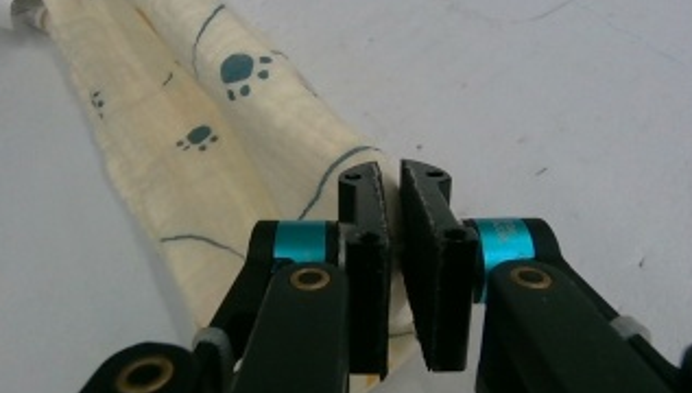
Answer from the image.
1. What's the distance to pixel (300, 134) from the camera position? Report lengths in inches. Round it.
5 inches
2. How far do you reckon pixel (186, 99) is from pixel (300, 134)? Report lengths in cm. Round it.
9 centimeters
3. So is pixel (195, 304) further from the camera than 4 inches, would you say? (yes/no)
yes
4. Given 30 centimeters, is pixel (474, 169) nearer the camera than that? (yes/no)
yes
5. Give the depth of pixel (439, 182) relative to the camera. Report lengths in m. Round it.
0.10 meters
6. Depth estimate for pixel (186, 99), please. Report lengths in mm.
200 millimeters
